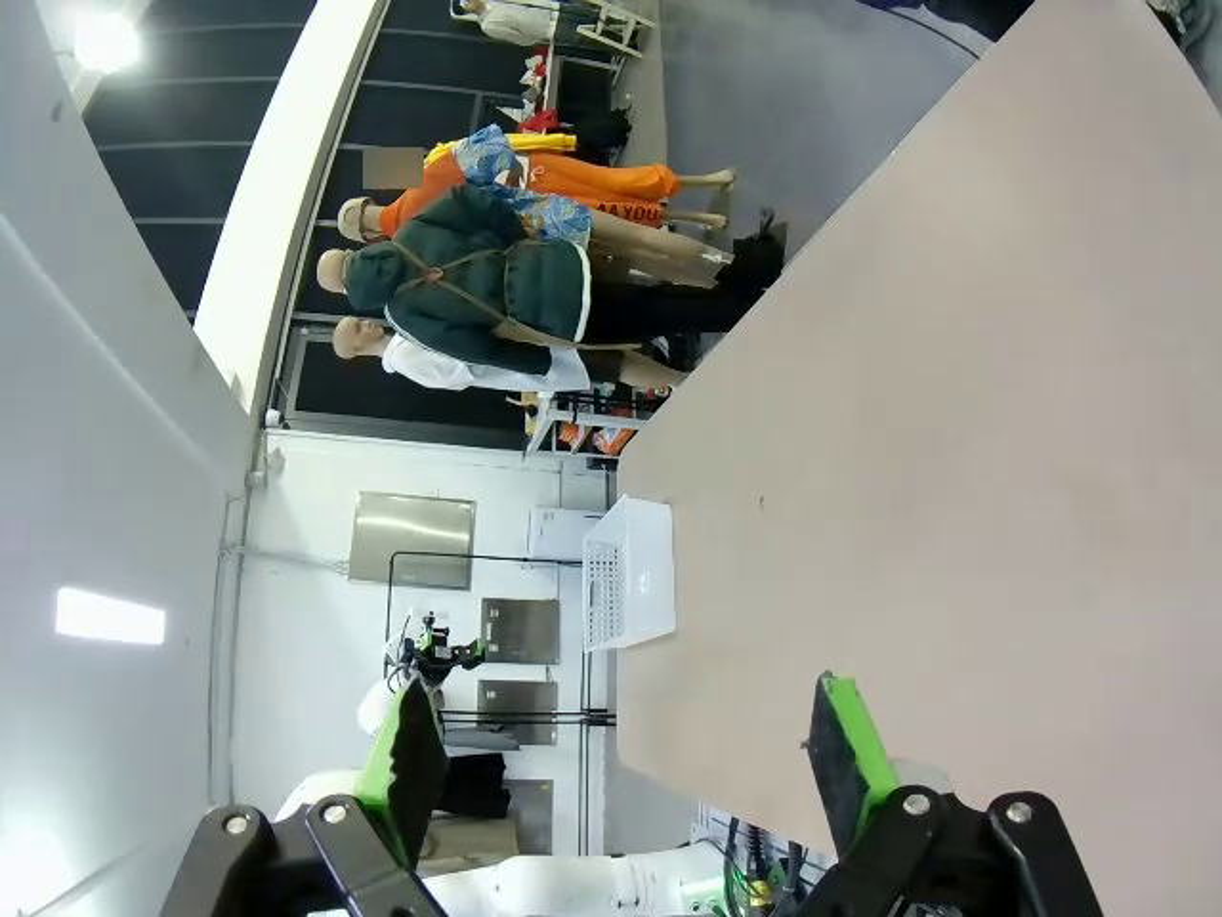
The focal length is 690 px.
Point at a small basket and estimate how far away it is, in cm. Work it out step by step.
Position in the image: (625, 549)
Edge pixels: (624, 497), (630, 644)
Size in the image = √((630 - 624)² + (644 - 497)²) = 147 px
Actual size ≈ 24.5 cm
Distance from the camera = focal length · actual size / size in the image = 690 · 24.5 / 147 = 115.0 cm
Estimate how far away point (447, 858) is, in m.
3.50
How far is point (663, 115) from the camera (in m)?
4.01
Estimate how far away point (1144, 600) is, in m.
0.29
